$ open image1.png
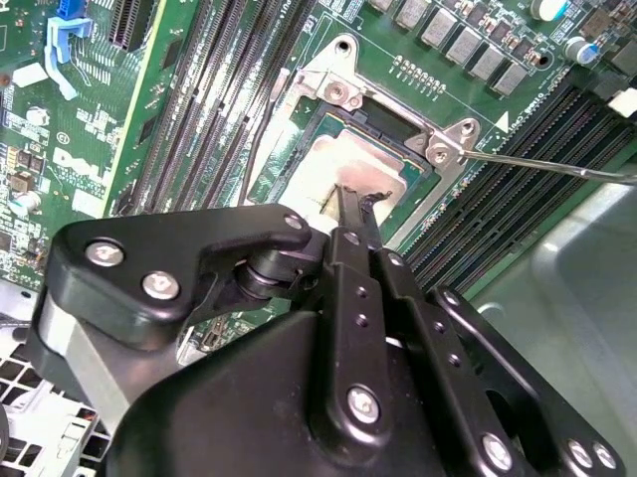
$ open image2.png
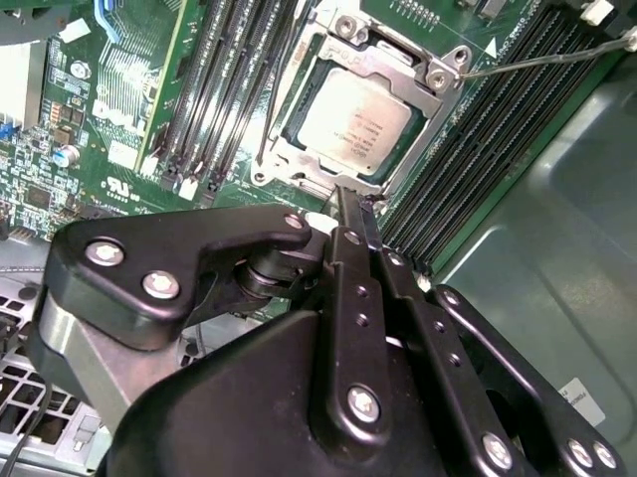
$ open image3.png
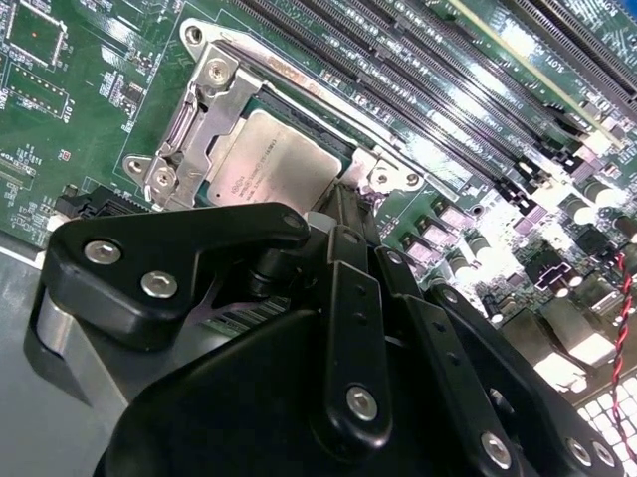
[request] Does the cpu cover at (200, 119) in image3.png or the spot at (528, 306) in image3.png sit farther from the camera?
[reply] the spot at (528, 306) in image3.png
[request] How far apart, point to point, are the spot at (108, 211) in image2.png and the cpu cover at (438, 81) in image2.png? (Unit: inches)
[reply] 7.2 inches
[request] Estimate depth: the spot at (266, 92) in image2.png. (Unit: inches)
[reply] 7.0 inches
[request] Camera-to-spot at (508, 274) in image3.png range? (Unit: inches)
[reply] 7.1 inches
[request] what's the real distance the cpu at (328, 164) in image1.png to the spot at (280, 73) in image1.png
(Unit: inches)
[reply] 1.5 inches
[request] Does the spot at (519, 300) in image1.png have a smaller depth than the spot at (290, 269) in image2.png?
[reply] no
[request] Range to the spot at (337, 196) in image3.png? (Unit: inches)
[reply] 5.7 inches
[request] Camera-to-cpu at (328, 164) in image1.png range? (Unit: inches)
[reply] 6.1 inches
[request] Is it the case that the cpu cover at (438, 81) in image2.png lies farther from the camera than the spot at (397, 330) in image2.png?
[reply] yes
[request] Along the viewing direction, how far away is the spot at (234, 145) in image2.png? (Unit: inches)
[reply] 7.5 inches
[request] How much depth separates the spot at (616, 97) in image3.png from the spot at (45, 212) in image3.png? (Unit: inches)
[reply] 1.2 inches
